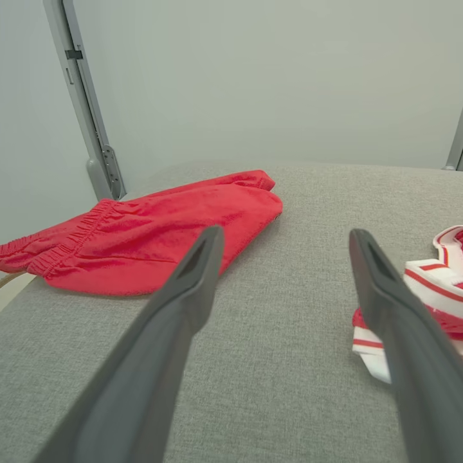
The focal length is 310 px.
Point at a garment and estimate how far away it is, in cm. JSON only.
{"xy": [112, 251], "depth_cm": 28.5}
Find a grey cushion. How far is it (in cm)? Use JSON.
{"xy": [283, 402], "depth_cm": 19.6}
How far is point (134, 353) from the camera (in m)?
0.065
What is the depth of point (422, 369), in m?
0.066
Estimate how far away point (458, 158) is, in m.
0.817
